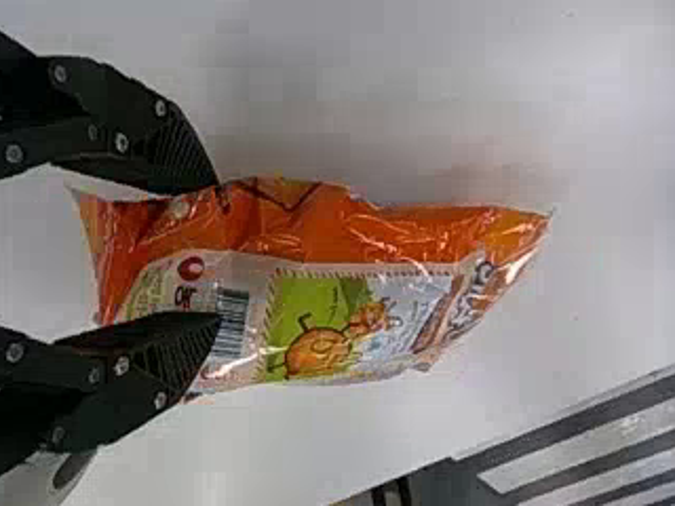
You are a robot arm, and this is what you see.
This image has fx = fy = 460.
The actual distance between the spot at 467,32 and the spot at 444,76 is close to 26 millimetres.
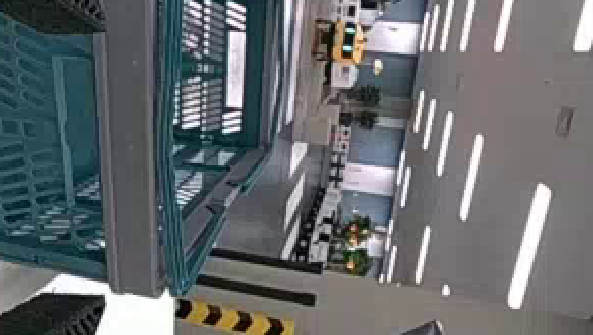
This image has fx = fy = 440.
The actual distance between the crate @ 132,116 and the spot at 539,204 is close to 4391 millimetres.
